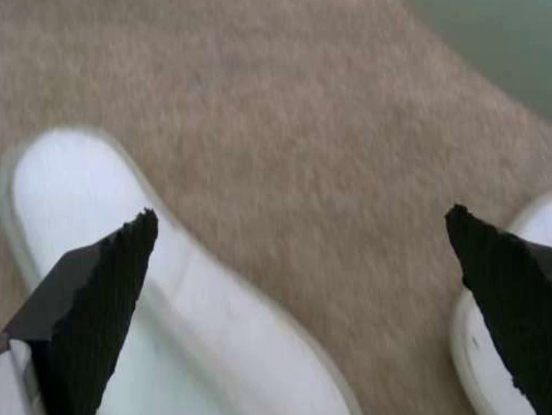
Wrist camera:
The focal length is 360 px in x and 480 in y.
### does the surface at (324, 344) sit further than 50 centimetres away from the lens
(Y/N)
N

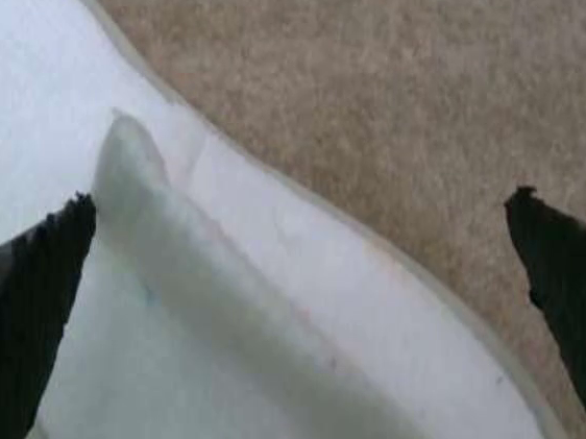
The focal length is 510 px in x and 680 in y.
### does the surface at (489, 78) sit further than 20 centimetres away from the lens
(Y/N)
Y

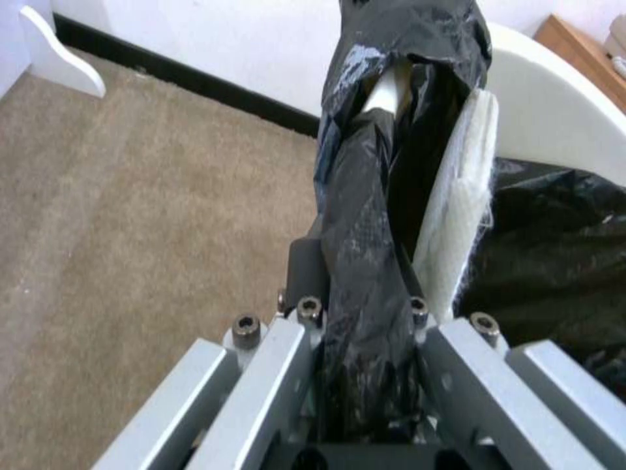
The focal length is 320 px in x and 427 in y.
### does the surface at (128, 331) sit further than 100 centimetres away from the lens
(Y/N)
N

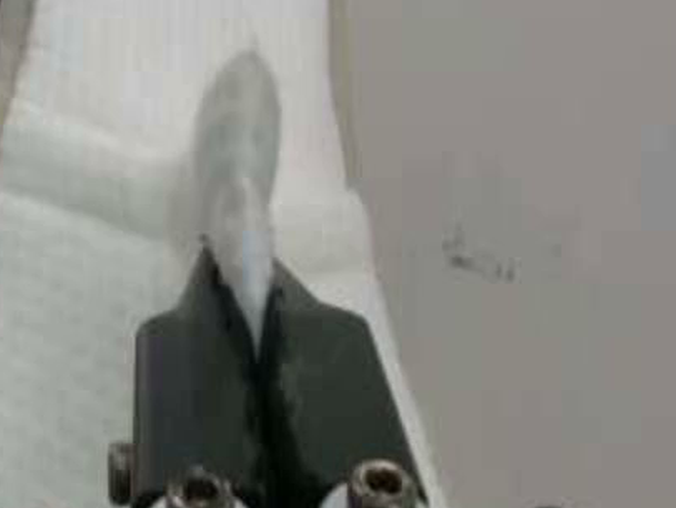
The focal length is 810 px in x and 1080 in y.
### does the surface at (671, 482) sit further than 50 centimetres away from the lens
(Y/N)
Y

